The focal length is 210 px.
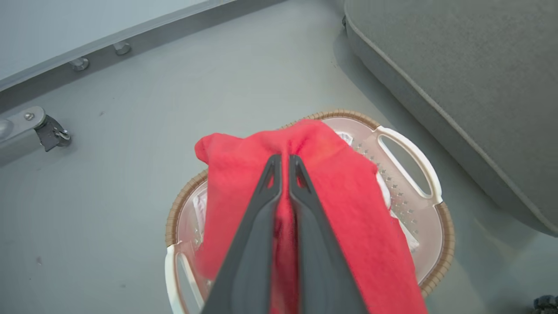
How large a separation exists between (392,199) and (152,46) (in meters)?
0.619

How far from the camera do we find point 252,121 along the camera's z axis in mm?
451

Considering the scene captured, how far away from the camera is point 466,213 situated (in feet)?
1.285

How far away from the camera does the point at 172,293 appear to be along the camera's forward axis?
186 mm

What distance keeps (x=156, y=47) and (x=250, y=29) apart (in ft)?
0.787

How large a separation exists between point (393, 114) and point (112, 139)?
59.5 centimetres

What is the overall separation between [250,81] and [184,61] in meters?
0.171

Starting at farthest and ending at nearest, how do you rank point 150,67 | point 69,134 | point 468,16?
point 150,67, point 69,134, point 468,16

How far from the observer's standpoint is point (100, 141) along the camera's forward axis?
41.9cm

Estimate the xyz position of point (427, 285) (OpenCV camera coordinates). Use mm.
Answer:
(151, 139, 210)

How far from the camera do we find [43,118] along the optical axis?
1.173ft

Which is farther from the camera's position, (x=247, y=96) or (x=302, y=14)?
(x=302, y=14)

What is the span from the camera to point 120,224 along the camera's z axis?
364mm

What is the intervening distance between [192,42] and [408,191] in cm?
56.8

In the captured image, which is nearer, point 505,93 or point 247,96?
point 505,93

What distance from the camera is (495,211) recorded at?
15.39 inches

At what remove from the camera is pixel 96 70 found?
1.596 ft

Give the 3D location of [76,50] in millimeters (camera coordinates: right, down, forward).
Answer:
(-417, -203, 413)

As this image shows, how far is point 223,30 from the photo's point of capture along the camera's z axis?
55.1cm

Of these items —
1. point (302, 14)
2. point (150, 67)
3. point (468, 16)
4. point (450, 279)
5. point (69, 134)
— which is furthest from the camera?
point (302, 14)

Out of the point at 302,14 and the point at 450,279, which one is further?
the point at 302,14

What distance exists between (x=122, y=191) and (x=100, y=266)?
0.126 metres

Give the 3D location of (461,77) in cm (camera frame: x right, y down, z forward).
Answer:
(25.2, -10.0, 28.8)
